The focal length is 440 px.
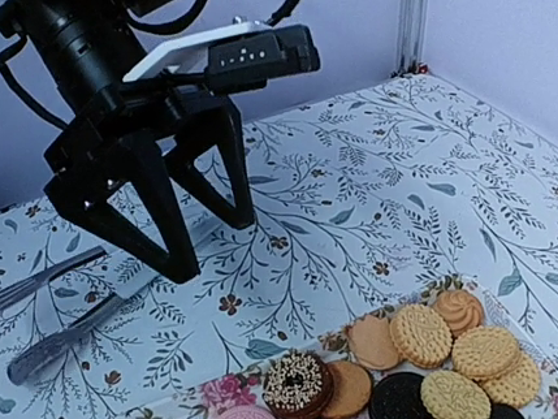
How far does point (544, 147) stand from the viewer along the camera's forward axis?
495 mm

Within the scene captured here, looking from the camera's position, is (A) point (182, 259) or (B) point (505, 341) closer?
(A) point (182, 259)

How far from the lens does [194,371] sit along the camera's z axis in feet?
0.94

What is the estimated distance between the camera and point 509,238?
378 mm

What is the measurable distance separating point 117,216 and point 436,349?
0.716 feet

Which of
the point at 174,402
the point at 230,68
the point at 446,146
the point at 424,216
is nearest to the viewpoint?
the point at 230,68

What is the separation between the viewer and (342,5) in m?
0.59

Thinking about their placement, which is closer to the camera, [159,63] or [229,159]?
[159,63]

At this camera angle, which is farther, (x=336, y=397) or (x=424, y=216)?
(x=424, y=216)

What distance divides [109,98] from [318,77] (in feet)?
1.61

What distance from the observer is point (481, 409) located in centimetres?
23.1

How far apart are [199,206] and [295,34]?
24.9 centimetres

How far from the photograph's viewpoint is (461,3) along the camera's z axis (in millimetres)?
572

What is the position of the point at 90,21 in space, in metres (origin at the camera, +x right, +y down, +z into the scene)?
(-0.105, -0.108, 0.221)

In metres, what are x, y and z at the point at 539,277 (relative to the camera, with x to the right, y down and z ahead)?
(0.229, 0.058, 0.342)

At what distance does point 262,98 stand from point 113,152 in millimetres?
446

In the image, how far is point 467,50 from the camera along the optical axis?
23.60 inches

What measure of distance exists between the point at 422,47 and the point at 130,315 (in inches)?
24.04

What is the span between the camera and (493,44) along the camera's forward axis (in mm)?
553

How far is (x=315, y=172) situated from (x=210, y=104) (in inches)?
8.51

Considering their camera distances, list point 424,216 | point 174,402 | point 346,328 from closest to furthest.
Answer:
point 174,402, point 346,328, point 424,216

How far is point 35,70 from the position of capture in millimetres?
427

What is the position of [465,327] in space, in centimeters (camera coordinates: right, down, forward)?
(13.5, 8.3, 29.4)
